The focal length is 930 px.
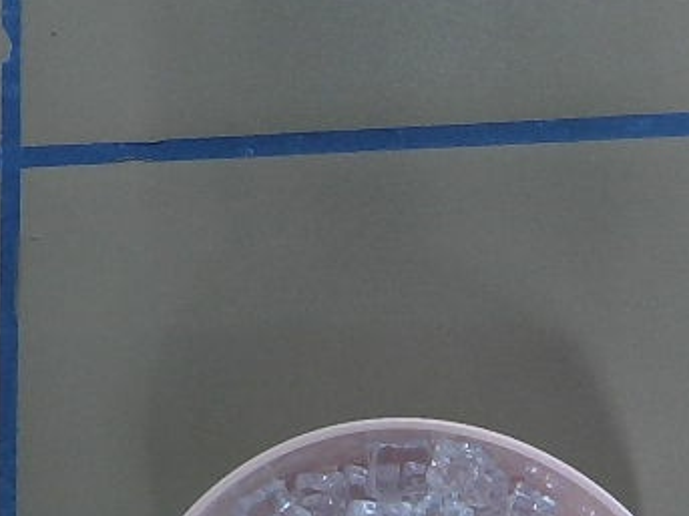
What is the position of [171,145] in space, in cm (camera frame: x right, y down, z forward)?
(-7.9, -5.2, 42.3)

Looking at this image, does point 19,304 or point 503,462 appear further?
point 19,304

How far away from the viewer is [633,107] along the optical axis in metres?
0.401

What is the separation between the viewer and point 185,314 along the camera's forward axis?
41.8cm

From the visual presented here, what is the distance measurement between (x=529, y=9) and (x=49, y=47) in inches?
8.73

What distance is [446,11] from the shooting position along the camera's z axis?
411 millimetres

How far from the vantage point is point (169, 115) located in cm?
42.3

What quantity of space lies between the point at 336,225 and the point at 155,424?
0.121 meters

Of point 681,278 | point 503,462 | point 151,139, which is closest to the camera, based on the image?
point 503,462

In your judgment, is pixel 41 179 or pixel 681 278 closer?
pixel 681 278

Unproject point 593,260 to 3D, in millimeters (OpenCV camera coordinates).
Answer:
(106, 1, 400)

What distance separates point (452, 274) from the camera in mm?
406

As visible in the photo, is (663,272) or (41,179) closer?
(663,272)

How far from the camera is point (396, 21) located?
1.357 ft

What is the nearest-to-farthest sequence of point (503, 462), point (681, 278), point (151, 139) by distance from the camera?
point (503, 462), point (681, 278), point (151, 139)

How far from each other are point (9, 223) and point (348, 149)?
16.2 centimetres

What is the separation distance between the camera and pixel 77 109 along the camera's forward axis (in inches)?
16.86

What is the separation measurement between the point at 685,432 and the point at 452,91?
0.574 feet

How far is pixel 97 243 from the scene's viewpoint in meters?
0.425

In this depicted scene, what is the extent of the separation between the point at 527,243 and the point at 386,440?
12.6 centimetres

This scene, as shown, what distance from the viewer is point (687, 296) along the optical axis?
395mm

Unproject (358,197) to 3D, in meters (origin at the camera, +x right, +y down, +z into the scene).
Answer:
(0.006, -0.027, 0.412)

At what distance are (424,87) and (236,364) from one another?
0.490ft
